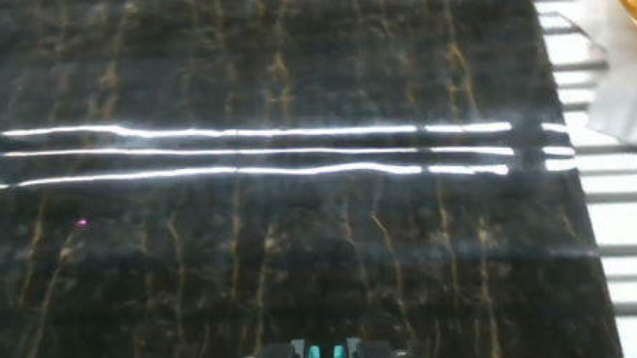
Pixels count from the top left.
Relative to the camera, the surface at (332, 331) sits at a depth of 40.4cm.
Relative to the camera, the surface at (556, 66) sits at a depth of 50.0cm.
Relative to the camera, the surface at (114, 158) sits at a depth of 50.4cm.
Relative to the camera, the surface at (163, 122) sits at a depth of 51.9cm.
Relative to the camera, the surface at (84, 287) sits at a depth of 44.4cm.
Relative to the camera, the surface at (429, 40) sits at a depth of 53.3cm.
